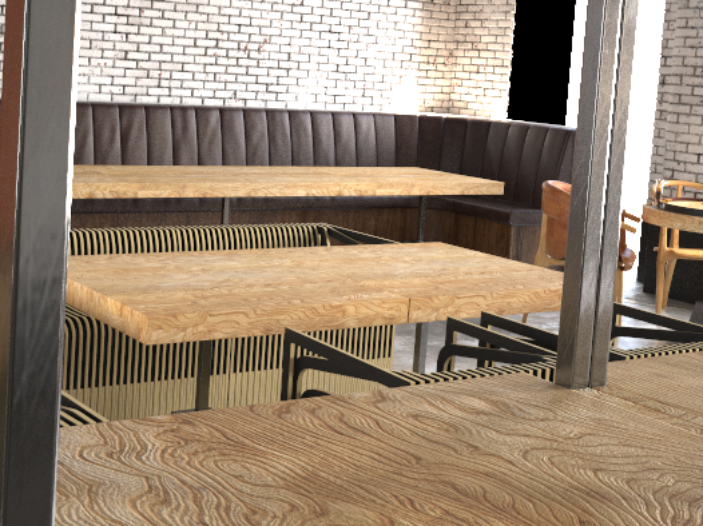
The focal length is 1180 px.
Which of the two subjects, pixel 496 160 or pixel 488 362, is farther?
pixel 496 160

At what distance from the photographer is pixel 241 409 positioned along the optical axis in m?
1.71

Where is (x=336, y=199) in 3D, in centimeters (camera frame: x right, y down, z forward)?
(-12, -50, 934)

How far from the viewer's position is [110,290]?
3835mm

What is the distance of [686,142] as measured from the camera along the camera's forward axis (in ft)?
28.6

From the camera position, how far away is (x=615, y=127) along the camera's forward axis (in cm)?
193

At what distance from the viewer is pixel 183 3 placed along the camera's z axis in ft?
30.7

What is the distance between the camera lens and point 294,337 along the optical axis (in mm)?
3630

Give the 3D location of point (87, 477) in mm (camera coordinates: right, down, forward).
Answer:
(-308, 250, 1389)

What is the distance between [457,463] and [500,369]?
1.86 metres

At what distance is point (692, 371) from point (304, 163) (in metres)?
7.63

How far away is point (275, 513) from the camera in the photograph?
1338 mm

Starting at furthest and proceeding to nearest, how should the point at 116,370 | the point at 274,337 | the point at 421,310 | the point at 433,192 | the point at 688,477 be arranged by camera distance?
the point at 433,192 > the point at 274,337 > the point at 116,370 > the point at 421,310 > the point at 688,477

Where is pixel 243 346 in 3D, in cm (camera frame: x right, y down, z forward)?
(-47, 36, 517)

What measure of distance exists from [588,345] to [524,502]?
0.59m

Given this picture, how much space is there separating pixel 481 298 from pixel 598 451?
265cm

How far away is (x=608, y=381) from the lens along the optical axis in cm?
205

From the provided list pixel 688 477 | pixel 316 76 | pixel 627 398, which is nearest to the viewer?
pixel 688 477

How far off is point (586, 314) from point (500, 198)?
8052mm

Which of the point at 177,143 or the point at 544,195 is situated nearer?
the point at 544,195

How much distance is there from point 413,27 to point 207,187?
4.20 meters

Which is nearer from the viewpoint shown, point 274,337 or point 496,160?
point 274,337

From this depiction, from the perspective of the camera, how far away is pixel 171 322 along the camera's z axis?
356 cm
